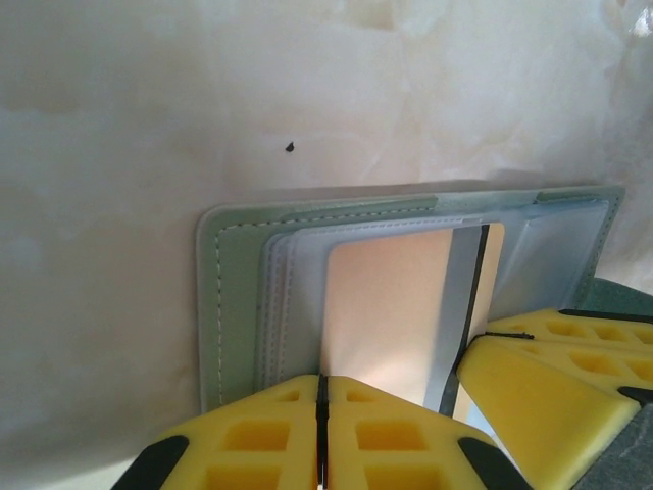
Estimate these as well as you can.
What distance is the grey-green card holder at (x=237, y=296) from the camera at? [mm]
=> ~78mm.
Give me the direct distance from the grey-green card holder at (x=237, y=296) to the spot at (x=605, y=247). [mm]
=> ~173mm.
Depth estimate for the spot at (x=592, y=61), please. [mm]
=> ~116mm.
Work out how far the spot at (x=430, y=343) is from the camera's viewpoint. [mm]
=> ~117mm.
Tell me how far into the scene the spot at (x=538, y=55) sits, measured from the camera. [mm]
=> ~102mm.
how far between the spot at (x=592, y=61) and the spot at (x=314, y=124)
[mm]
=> ~95mm.
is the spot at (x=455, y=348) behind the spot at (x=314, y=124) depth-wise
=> Yes.
